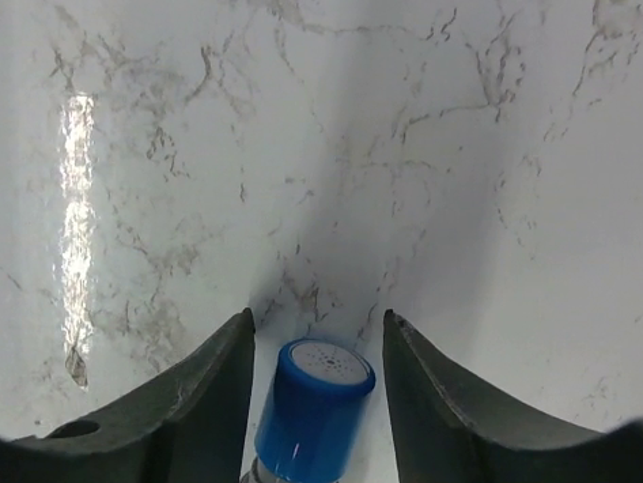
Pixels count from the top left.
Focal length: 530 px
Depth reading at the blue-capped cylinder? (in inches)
5.0 inches
